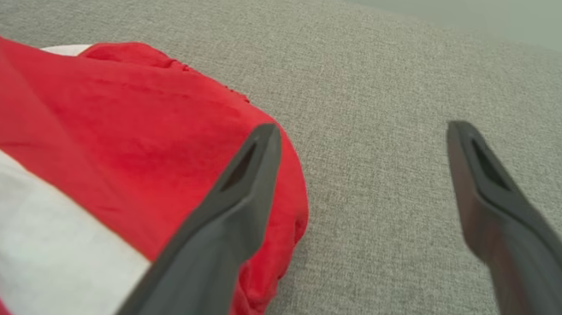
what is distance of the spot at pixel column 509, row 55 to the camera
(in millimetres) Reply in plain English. The camera is 362 millimetres from the spot at pixel column 509, row 55.
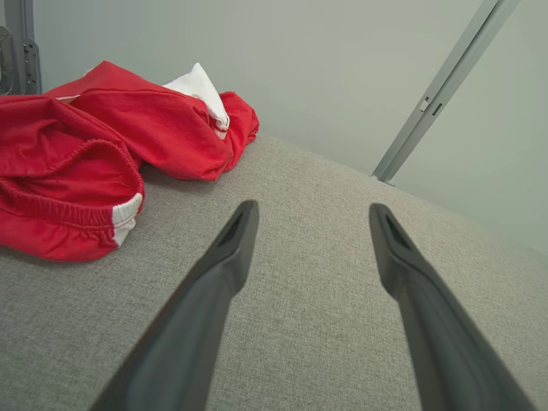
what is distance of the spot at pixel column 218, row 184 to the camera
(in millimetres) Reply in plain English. The camera is 298 millimetres from the spot at pixel column 218, row 184.
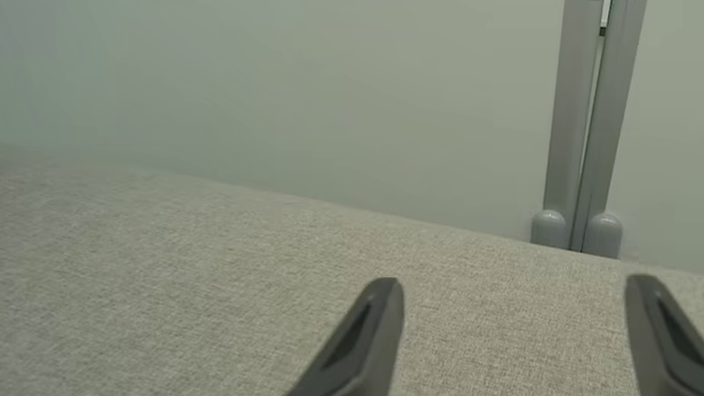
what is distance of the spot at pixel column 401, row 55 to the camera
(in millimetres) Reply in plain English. The camera is 571 millimetres from the spot at pixel column 401, row 55.
